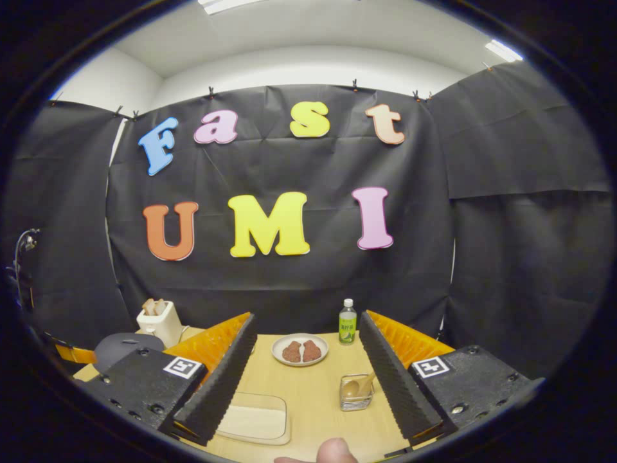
[INFO] depth to the bottle at 347,321: 64.7 centimeters.
[INFO] spatial distance the bottle at 347,321 to the point at 202,186: 90.3 centimeters.
[INFO] the plate at 300,350 camera distance: 63.3 centimeters.
